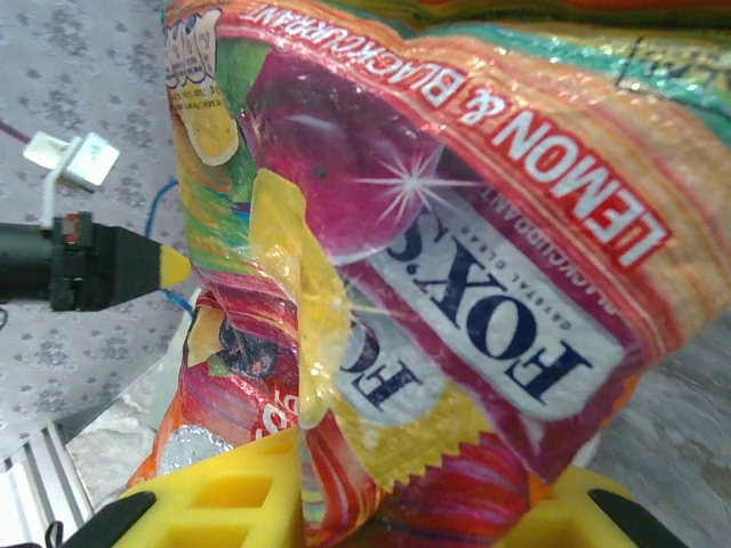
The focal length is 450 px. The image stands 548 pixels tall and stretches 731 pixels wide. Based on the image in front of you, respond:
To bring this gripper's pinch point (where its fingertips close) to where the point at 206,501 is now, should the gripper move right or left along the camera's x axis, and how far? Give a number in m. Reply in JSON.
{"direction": "left", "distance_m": 0.025}

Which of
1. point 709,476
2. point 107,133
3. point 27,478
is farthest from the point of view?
point 27,478

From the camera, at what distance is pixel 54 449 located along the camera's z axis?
658 millimetres

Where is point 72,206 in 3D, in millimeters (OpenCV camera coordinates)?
(-393, -91, 590)

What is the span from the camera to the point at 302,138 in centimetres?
6.5

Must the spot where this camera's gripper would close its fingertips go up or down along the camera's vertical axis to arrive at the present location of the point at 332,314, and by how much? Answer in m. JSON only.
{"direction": "up", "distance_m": 0.030}

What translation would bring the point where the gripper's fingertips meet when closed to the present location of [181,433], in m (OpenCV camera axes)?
(-0.049, 0.005, 0.021)

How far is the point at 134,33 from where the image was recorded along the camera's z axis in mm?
561

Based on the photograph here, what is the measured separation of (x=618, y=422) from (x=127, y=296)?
49.5 cm

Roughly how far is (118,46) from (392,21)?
632 mm

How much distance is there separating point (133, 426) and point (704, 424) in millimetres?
719

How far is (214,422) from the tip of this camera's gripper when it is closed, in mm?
41

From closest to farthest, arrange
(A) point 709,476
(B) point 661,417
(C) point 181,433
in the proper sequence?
(C) point 181,433, (A) point 709,476, (B) point 661,417

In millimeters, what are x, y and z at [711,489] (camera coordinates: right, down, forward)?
(327, 204, 420)

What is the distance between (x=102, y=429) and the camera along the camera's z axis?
658 millimetres

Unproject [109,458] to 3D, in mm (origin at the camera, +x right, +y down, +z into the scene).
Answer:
(-363, 259, 621)

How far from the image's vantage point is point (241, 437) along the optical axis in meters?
0.10

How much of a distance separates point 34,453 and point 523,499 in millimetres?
834

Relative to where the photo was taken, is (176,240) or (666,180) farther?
(176,240)

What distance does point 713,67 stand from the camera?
0.05 metres

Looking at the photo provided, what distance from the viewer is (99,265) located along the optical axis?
12.50 inches

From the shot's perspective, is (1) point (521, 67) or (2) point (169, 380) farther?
(2) point (169, 380)

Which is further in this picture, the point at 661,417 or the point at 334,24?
the point at 661,417

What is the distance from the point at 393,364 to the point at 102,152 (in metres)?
0.35

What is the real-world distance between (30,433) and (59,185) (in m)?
0.56

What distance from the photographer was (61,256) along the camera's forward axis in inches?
11.40

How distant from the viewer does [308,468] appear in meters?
0.06
